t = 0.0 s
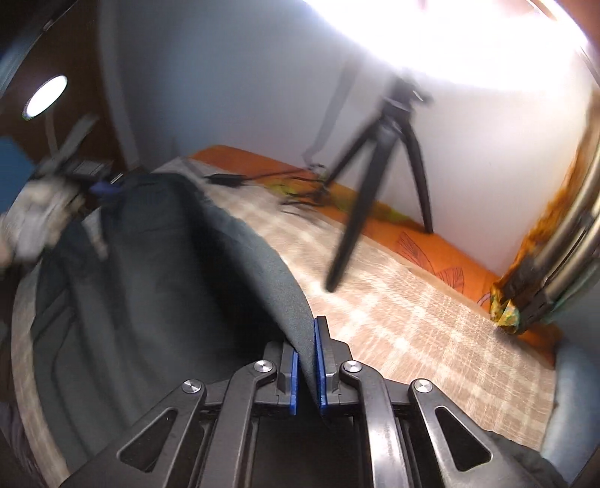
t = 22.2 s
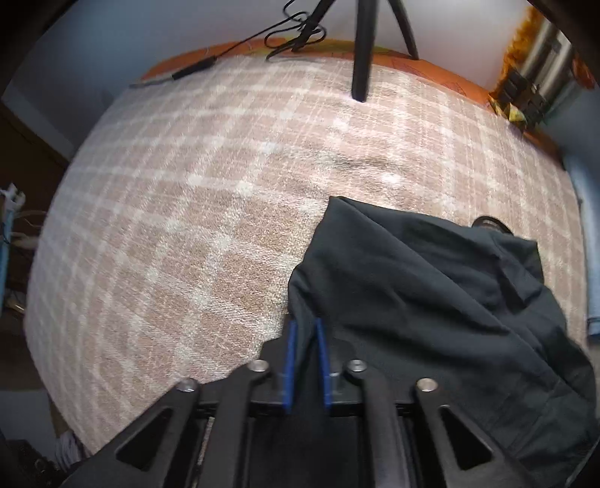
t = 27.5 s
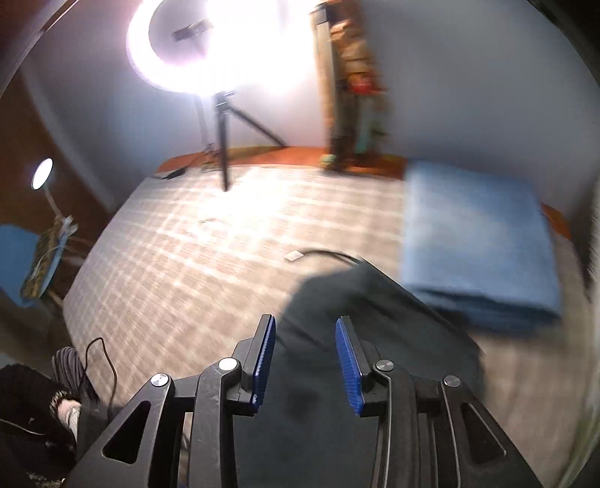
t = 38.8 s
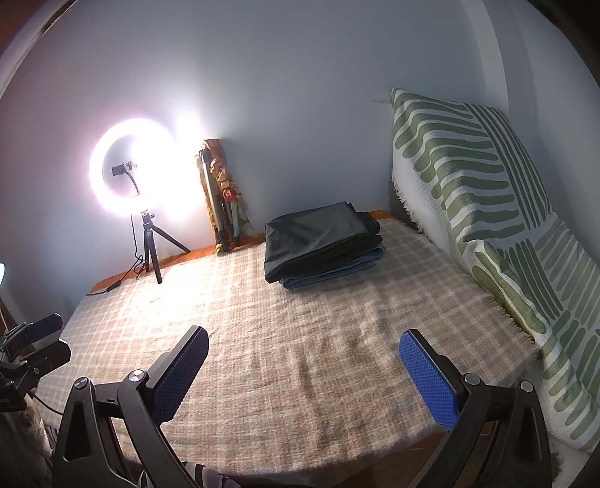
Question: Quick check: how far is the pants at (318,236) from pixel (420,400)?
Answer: approx 15.2 inches

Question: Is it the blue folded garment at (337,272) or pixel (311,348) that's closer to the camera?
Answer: Pixel (311,348) is nearer.

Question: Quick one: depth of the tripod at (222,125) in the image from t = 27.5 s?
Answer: Estimated at 14.1 inches.

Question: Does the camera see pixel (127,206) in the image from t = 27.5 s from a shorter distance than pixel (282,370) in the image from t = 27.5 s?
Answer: nope

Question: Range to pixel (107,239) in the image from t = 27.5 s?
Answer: It's about 18.1 inches away.

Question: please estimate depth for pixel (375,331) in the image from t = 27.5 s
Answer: It's 8.0 inches away.

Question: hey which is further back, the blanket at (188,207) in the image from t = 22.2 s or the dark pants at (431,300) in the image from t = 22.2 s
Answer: The blanket is more distant.

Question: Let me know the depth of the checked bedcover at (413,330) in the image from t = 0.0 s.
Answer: Its depth is about 7.0 inches.

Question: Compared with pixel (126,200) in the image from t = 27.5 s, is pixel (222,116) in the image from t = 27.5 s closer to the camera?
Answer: yep

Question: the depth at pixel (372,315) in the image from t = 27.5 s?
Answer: It's about 8.3 inches away.

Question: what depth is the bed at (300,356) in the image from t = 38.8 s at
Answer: The camera is 12.6 inches from the bed at (300,356) in the image from t = 38.8 s.

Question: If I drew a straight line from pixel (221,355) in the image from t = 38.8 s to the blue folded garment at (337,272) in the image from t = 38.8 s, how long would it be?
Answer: Approximately 10.9 inches.

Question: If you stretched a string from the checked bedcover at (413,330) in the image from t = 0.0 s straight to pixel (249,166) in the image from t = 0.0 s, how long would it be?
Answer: They're about 13.3 inches apart.

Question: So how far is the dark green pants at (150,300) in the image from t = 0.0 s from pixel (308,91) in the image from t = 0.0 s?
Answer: Looks like 11.6 inches.

